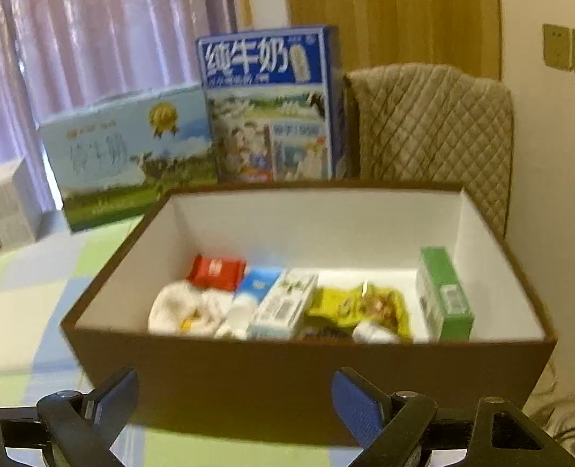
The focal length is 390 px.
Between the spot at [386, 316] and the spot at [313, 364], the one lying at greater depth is the spot at [386, 316].
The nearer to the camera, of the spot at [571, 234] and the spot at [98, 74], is the spot at [571, 234].
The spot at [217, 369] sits 24.2 centimeters from the camera.
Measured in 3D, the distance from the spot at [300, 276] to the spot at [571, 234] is 63.7 centimeters.
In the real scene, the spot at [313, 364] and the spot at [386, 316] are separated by 17.9 centimeters, point to point.
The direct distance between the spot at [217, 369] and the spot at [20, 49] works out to 157.6 centimeters.
